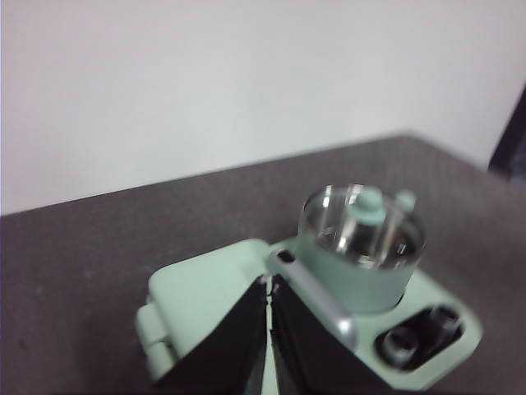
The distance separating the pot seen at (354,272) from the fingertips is 315mm.
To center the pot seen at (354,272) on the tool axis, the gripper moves 95mm to the right and 154mm down.
